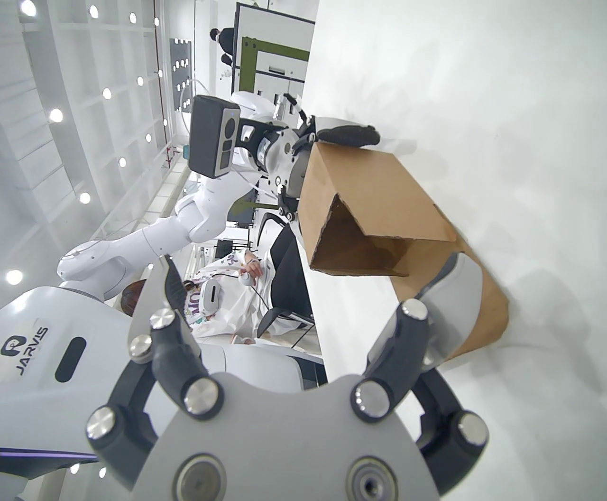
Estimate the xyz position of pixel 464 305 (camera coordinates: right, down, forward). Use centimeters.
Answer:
(5.7, 2.4, 7.3)

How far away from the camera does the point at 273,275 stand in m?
0.97

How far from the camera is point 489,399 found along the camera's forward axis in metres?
0.11

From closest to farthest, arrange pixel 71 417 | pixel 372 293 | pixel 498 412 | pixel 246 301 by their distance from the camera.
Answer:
1. pixel 498 412
2. pixel 372 293
3. pixel 71 417
4. pixel 246 301

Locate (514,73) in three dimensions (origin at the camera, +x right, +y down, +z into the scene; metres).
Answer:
(0.118, -0.087, 0.108)

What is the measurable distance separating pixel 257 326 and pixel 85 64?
5986 millimetres

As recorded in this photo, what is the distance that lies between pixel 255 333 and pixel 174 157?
7.32m

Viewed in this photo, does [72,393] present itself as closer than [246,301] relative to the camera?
Yes

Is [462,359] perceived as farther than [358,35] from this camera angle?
No

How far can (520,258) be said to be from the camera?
10.7 centimetres

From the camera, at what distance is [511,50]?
109mm

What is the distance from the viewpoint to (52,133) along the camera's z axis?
3.69 metres

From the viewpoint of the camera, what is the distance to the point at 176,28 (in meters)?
5.40

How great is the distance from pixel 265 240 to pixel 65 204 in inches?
197.17

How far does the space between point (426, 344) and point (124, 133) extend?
271.05 inches

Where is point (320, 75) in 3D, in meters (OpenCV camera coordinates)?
(0.046, -0.319, 0.442)

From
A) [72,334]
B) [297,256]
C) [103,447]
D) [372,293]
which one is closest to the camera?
[103,447]

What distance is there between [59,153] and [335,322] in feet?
19.64

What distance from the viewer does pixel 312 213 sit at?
18.9 cm

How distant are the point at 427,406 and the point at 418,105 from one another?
0.21 m

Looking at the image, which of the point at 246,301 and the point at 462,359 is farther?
the point at 246,301

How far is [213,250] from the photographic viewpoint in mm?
5676

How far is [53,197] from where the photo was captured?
3707 millimetres
